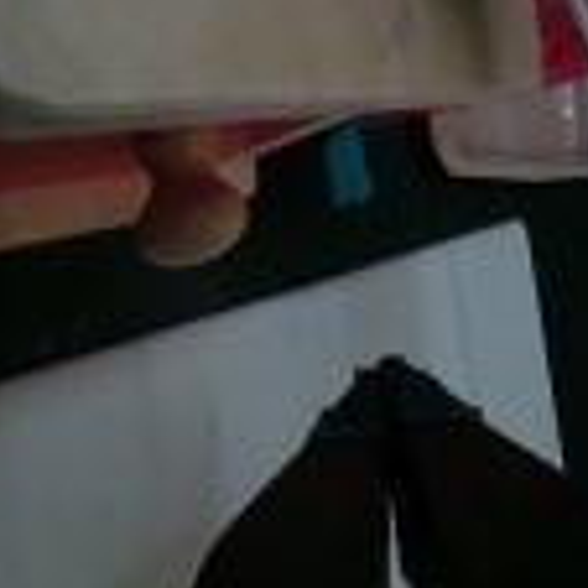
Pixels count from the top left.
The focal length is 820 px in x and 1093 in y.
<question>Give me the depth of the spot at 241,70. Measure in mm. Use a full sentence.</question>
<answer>Relative to the camera, the spot at 241,70 sits at a depth of 100mm.</answer>
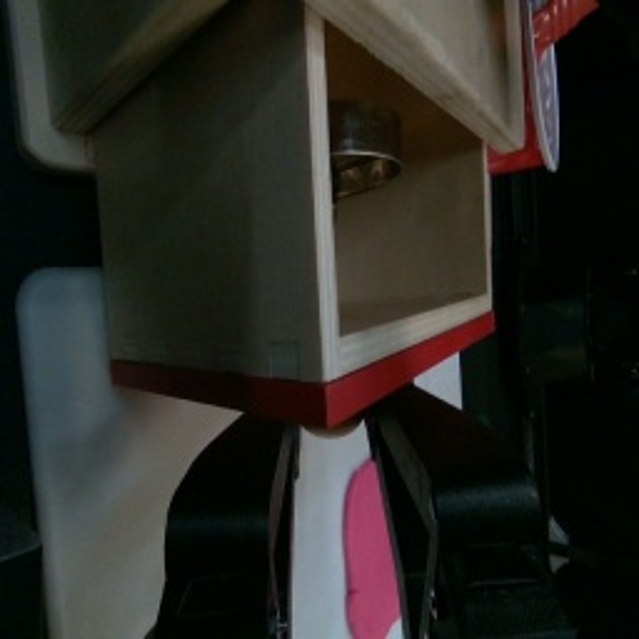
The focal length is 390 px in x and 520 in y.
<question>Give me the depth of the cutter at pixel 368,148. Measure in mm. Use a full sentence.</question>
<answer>Relative to the camera, the cutter at pixel 368,148 sits at a depth of 119mm.</answer>
